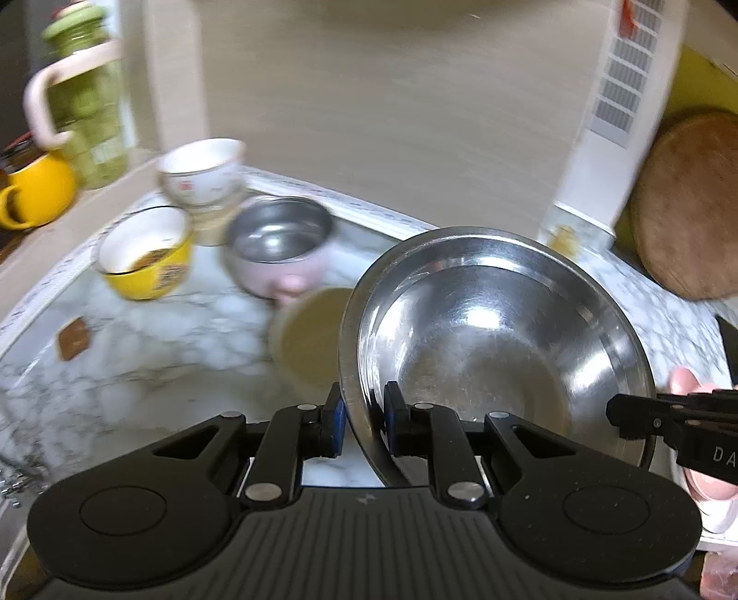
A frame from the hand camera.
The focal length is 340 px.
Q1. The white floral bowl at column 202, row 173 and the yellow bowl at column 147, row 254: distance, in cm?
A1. The distance is about 14.4 cm.

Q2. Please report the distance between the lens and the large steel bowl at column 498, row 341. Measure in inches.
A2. The large steel bowl at column 498, row 341 sits about 7.6 in away.

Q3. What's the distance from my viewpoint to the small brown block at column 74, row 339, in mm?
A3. About 305 mm from the camera.

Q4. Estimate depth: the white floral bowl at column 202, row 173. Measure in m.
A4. Around 0.345 m.

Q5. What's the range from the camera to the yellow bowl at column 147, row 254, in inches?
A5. The camera is 15.6 in from the yellow bowl at column 147, row 254.

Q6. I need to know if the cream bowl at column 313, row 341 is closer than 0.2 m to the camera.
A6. No

